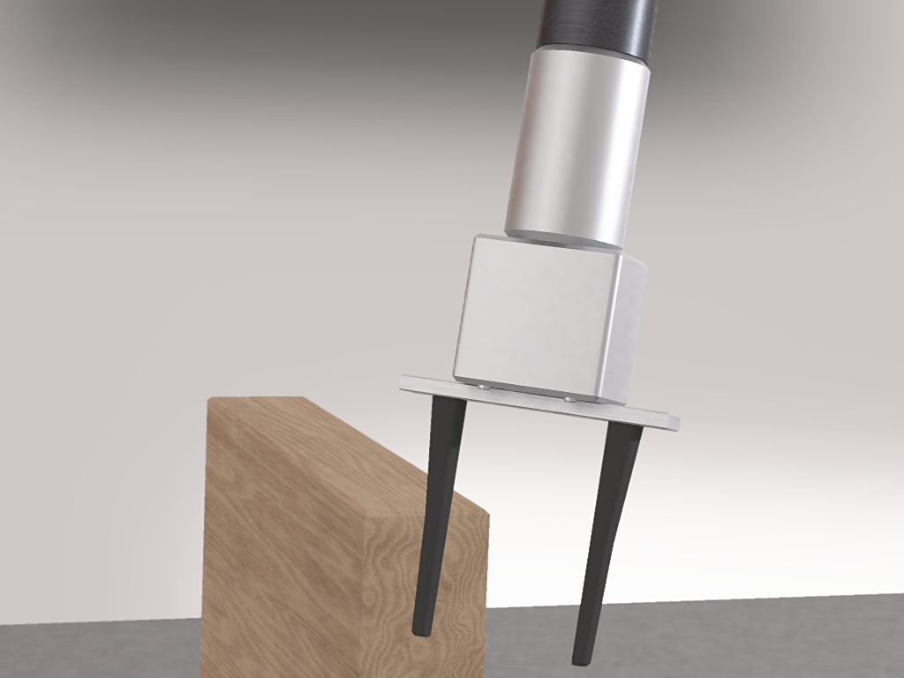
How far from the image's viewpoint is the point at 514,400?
2.924ft

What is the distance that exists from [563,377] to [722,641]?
187.04 inches

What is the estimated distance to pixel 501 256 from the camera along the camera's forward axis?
0.887 meters

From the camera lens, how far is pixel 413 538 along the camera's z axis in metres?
1.991

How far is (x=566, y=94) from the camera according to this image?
0.881 meters

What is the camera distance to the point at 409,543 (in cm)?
199.0

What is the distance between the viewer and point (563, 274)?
878 mm

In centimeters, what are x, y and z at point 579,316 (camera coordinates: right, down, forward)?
(4.7, -0.8, 87.4)

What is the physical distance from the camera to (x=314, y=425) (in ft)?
7.919

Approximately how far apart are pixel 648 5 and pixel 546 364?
0.140m

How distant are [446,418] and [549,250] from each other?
7.7 cm

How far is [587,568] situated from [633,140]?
160 mm

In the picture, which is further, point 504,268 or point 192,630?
point 192,630

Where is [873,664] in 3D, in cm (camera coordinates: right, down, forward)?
(95.0, 73.3, 538.2)

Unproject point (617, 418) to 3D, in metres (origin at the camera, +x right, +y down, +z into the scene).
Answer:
(0.061, 0.029, 0.877)

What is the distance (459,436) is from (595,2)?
0.171 metres

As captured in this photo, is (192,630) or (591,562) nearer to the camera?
(591,562)

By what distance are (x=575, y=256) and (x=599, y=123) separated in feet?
0.165

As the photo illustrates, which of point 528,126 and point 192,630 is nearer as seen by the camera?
point 528,126

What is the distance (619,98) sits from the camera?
883mm

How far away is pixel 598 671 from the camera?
5227mm
